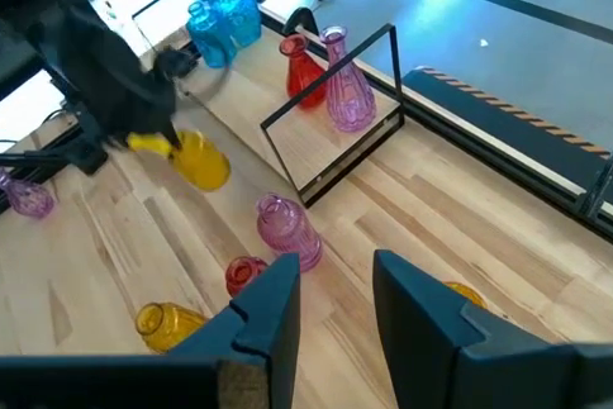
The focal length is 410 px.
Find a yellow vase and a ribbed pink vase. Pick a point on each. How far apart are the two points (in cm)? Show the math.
Yellow vase: at (198, 160), depth ≈ 54.7 cm
Ribbed pink vase: at (285, 229), depth ≈ 47.7 cm
Gap across the image ≈ 14.7 cm
Depth gap = 54.7 - 47.7 = 7.0 cm
Straight-line distance = √(gap across the image² + depth gap²) = √(14.7² + 7.0²) = 16.3 cm
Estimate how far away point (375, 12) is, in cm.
220.6
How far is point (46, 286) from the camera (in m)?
0.657
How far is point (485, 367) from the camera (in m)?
0.054
